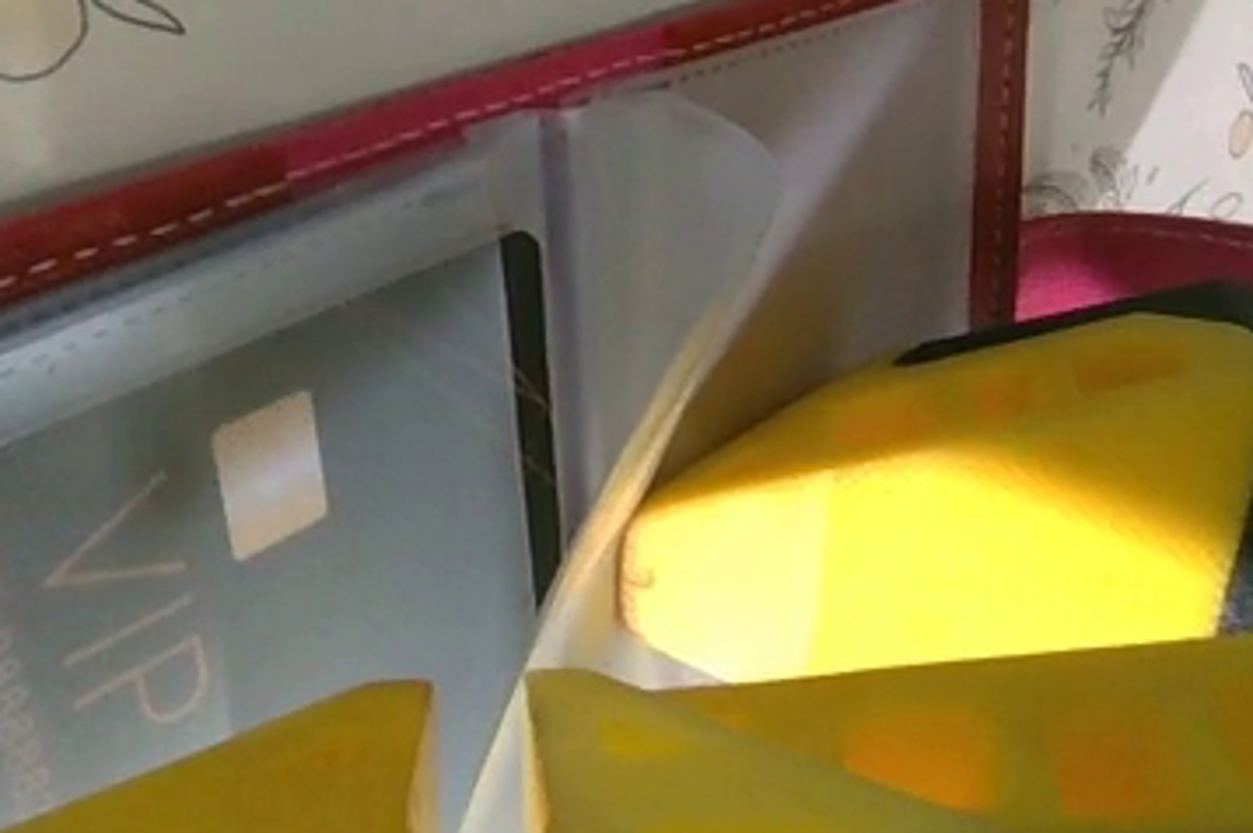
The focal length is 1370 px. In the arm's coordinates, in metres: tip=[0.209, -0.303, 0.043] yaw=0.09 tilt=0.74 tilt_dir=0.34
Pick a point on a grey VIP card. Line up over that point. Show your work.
Grey VIP card: pixel (299, 519)
Where the gripper would land: (288, 607)
Offset right in the image: about 0.002 m
Offset up in the image: about 0.007 m
Image right, in the arm's axes = (cos(yaw), sin(yaw)) = (cos(0.09), sin(0.09)) = (0.996, 0.090)
Image up, in the arm's axes = (-sin(yaw), cos(yaw)) = (-0.090, 0.996)
Move = offset right * image right + offset up * image up = 0.002 * (0.996, 0.090) + 0.007 * (-0.090, 0.996) = (0.001, 0.007) m
Target = tip + move = (0.209, -0.303) + (0.001, 0.007) = (0.210, -0.296) m
Length of the move = sqrt(0.001^2 + 0.007^2) = 0.007 m
Lined up to begin with (within 0.02 m)? 0.007 < 0.02, so yes
